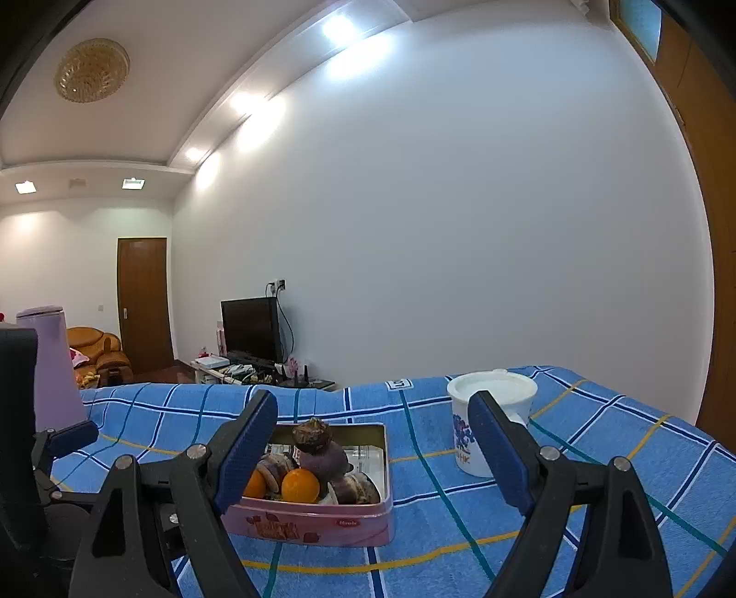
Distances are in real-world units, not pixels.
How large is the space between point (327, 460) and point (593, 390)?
0.353 m

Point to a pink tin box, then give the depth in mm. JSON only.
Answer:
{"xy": [321, 525], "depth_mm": 173}

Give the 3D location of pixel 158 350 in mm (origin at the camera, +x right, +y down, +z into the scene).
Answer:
(-3329, 514, 3464)

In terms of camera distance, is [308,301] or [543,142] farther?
[308,301]

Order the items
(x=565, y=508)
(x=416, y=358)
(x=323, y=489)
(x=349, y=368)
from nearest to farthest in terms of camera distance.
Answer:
(x=565, y=508) → (x=323, y=489) → (x=416, y=358) → (x=349, y=368)

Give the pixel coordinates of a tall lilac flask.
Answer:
[50,368]

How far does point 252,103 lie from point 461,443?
120.64 inches

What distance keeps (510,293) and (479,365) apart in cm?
34.6

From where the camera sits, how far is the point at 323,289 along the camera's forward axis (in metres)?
1.681

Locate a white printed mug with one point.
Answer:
(464, 434)

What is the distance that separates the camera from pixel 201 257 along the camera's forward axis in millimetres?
2780

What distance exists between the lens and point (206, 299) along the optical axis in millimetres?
2742

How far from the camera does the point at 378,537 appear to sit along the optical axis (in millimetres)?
173

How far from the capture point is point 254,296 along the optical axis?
2.136 metres

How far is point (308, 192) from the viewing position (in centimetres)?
169.3

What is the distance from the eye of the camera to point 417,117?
1.201 metres

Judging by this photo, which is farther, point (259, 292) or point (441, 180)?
point (259, 292)

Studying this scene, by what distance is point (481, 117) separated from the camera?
3.317 ft

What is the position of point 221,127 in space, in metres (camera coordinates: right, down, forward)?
(-1.633, -2.057, 2.227)

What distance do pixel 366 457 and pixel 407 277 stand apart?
1117 millimetres
